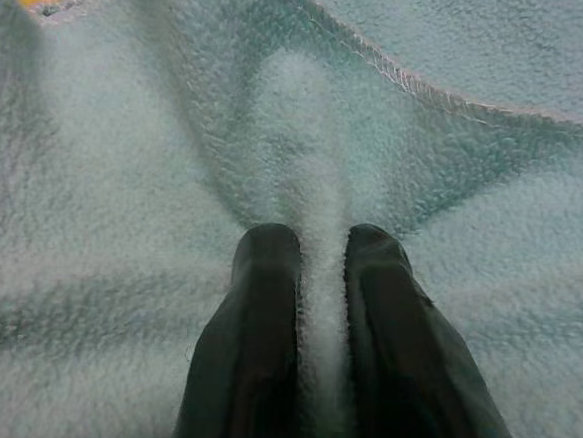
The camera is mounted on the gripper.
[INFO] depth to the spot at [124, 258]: 8.5 centimetres
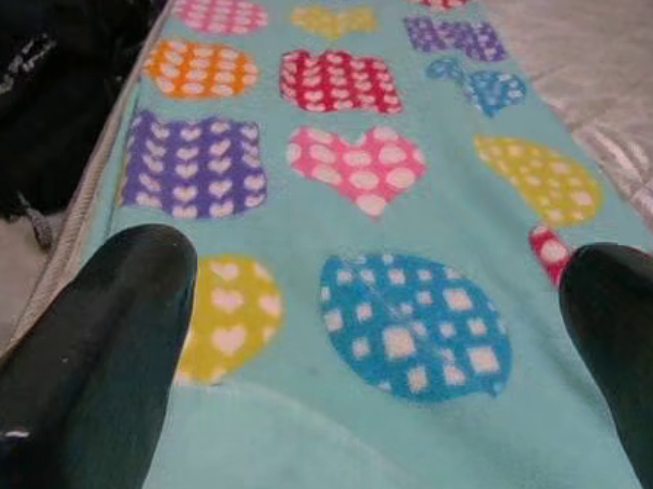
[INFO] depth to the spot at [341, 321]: 38.5 centimetres
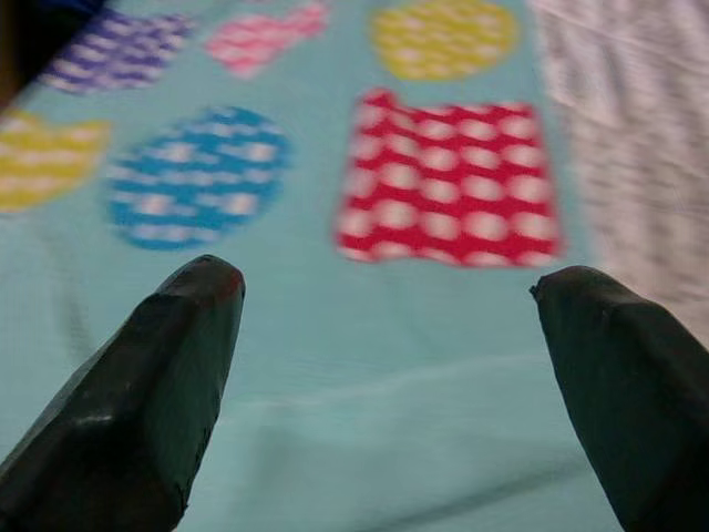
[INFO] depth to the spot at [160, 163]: 33.5 centimetres
